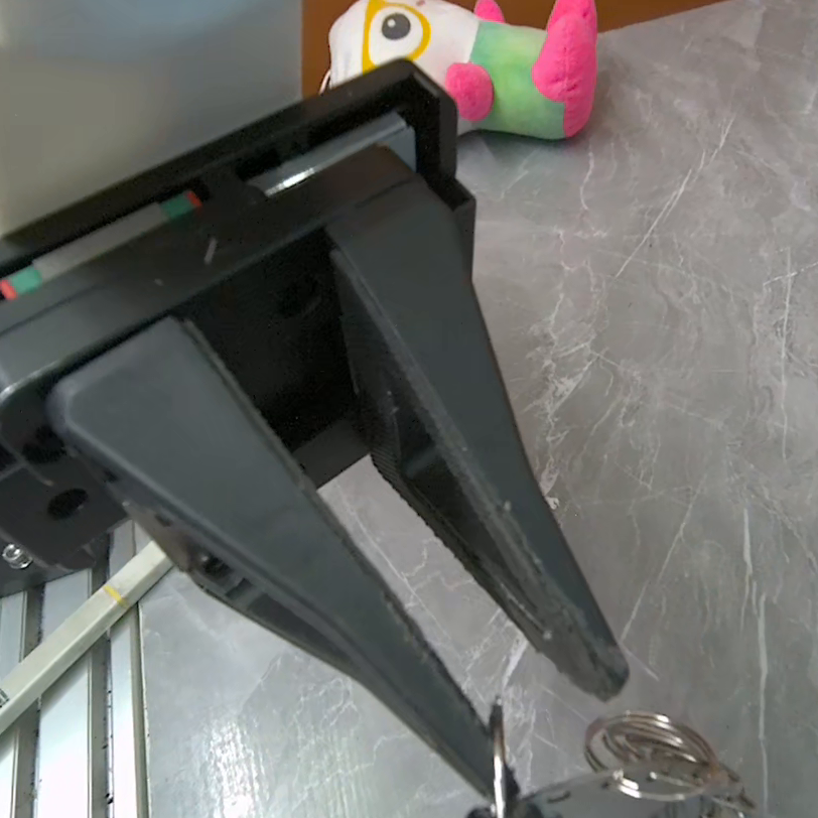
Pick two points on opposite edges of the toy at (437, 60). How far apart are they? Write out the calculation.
True size ≈ 17.7 cm
Edge pixels: (331, 60), (596, 60)
Apparent size = 596 - 331 = 265 px
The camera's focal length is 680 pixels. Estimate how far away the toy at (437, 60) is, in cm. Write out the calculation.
Distance from the camera = focal length · true size / apparent size = 680 · 17.7 / 265 = 45.4 cm
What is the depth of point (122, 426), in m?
0.088
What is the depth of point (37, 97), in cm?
8.4
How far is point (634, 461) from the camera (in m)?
0.339
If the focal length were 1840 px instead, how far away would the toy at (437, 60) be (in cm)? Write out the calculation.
Distance from the camera = focal length · true size / apparent size = 1840 · 17.7 / 265 = 122.9 cm
